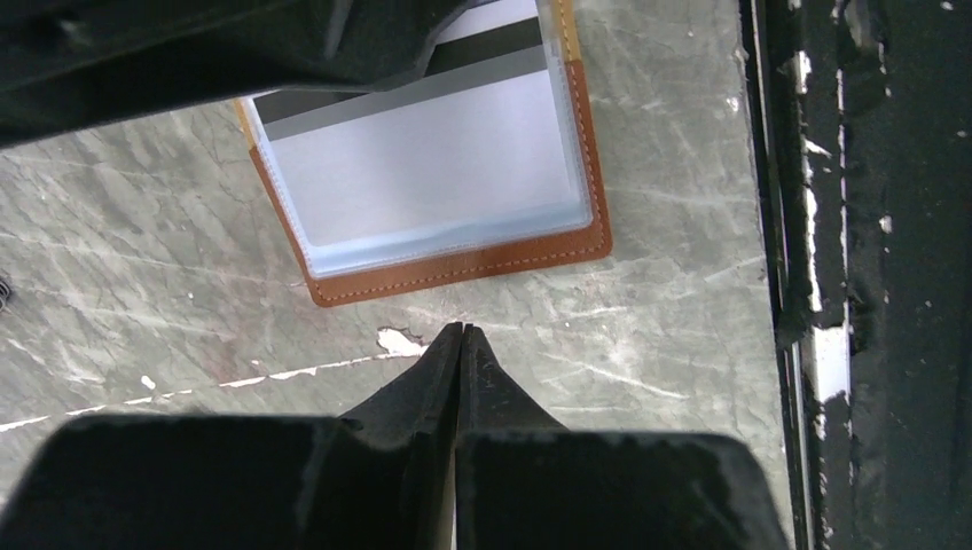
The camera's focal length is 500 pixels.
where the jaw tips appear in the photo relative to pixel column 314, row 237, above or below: below
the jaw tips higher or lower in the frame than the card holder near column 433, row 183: lower
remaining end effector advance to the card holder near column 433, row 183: 3.7 cm
